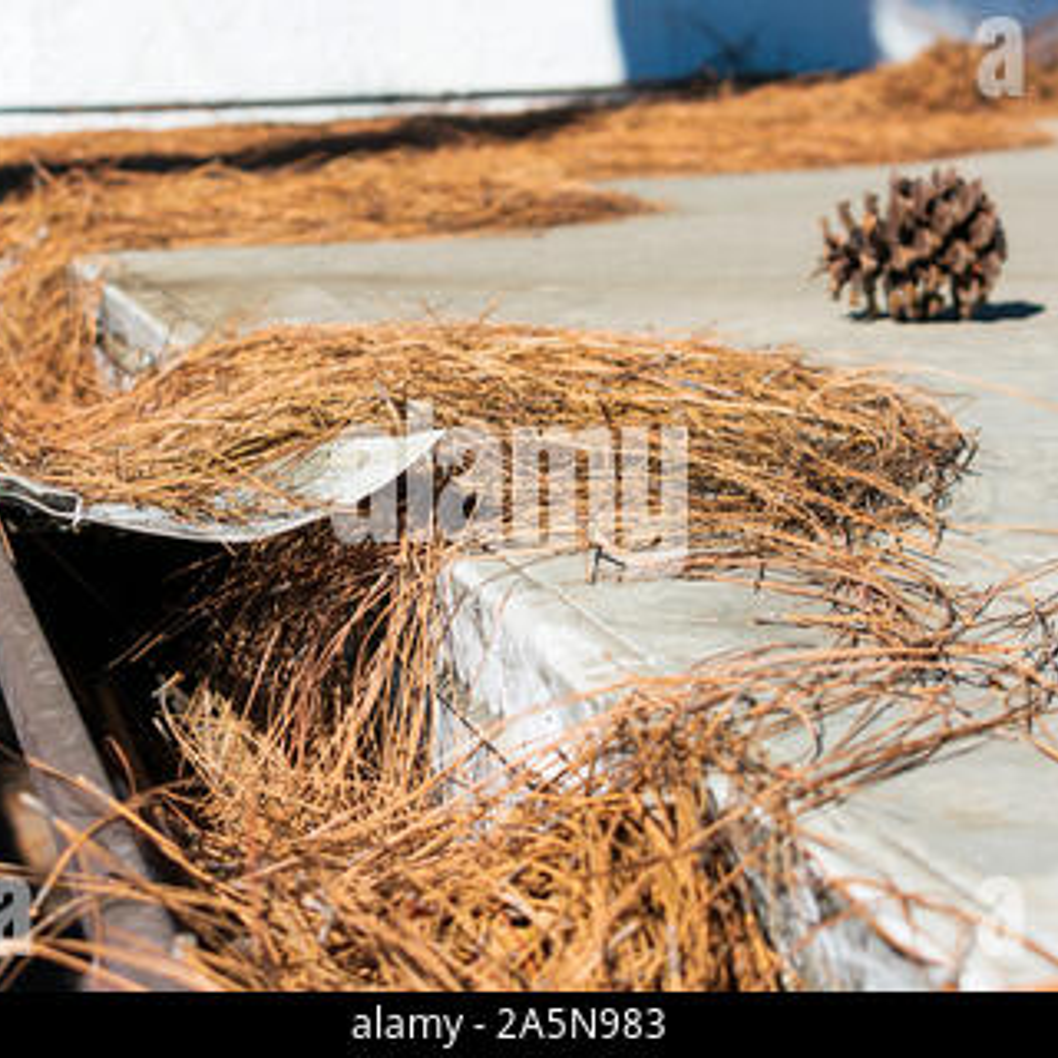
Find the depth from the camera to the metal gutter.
Estimated at 704 millimetres.
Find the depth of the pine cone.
Estimated at 1068 millimetres.
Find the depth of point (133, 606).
Estimated at 976 millimetres.
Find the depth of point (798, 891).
Estimated at 553 millimetres.
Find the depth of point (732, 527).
Estimated at 732 millimetres.
